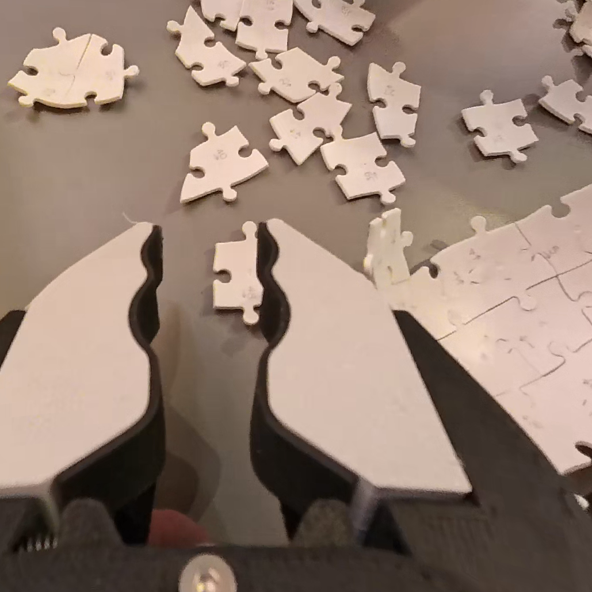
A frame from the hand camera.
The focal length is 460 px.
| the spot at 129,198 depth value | 17 cm. |
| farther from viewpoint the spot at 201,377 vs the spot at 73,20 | The spot at 73,20. |
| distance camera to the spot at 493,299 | 20 cm. |
